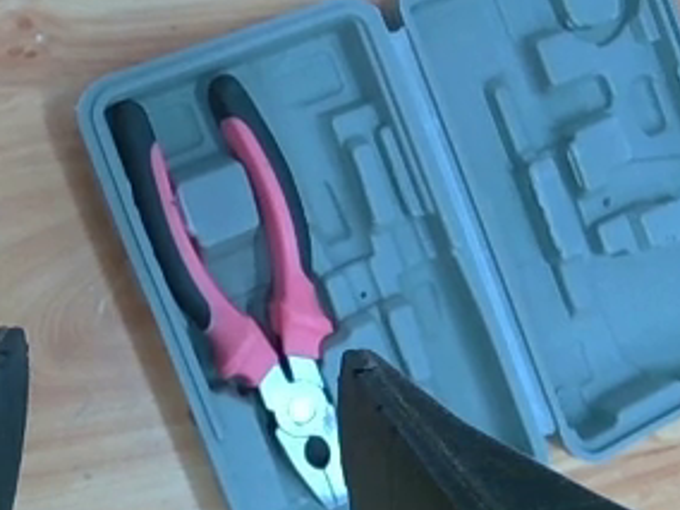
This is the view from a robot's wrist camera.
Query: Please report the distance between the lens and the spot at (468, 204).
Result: About 36.7 centimeters
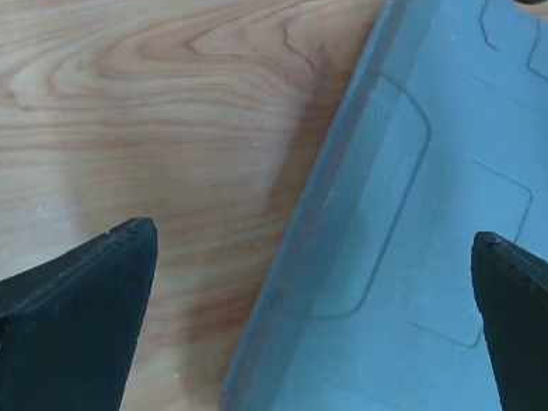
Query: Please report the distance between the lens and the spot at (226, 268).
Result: About 23.2 centimeters
